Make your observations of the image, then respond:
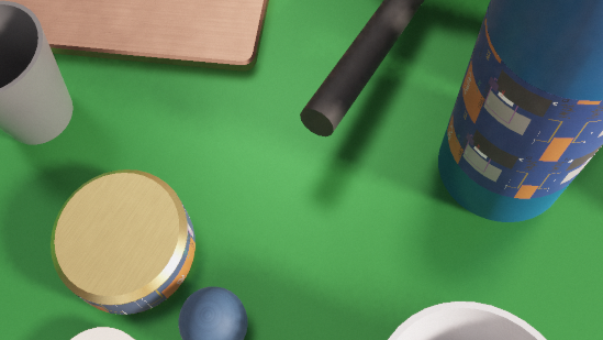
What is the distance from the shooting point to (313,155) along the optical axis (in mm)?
446

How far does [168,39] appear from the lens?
47.5 centimetres

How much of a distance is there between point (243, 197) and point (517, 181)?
0.167 m

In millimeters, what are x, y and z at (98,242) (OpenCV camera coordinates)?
(-121, 44, 390)

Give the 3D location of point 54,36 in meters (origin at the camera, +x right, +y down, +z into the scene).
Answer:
(-0.185, -0.100, 0.480)

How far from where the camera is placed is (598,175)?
0.434 metres

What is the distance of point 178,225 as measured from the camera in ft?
1.288

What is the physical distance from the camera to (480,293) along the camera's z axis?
1.336ft

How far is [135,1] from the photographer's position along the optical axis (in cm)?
49.0

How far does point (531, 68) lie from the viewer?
0.283m

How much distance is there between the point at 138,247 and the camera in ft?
1.273

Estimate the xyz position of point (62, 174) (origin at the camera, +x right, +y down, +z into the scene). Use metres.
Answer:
(-0.166, 0.003, 0.447)

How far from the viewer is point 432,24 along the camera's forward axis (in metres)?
0.484
